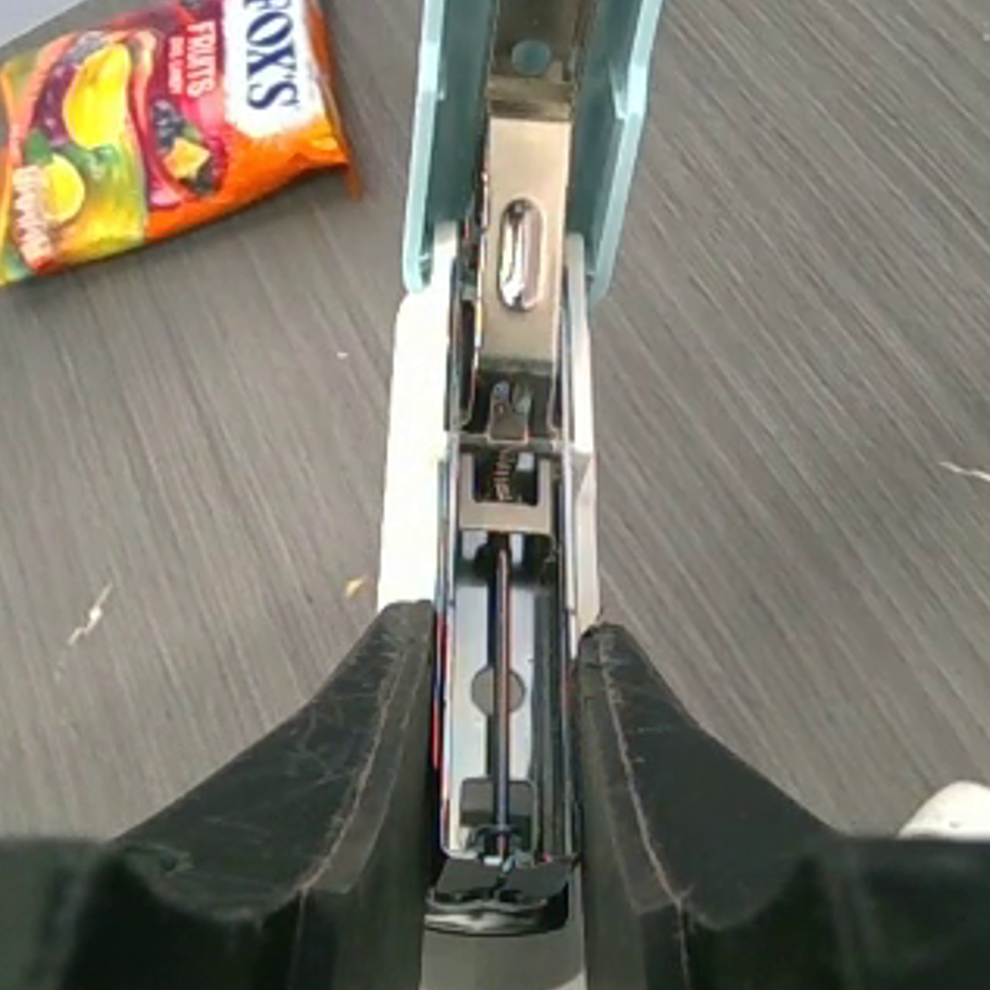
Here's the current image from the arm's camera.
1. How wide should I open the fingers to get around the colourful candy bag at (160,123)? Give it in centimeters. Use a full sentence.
The width of the colourful candy bag at (160,123) is 14.3cm.
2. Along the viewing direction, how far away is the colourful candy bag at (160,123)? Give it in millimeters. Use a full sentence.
The z-distance from the camera to the colourful candy bag at (160,123) is 477mm.
